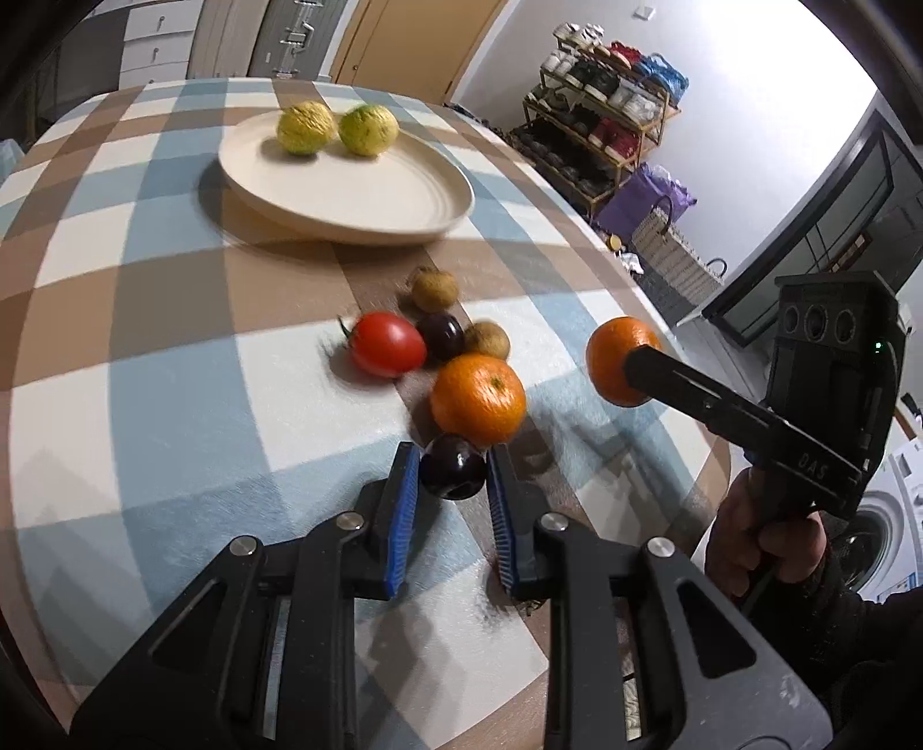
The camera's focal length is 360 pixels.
A scan reads the image's pixels row by row starting from the bottom. Which does it reach first, the tomato at (386, 347) or the dark purple fruit at (453, 467)?
=> The dark purple fruit
With y measured upward from the image's bottom edge, which of the tomato at (386, 347) or the dark purple fruit at (453, 467) comes first when sorting by y ascending?
=> The dark purple fruit
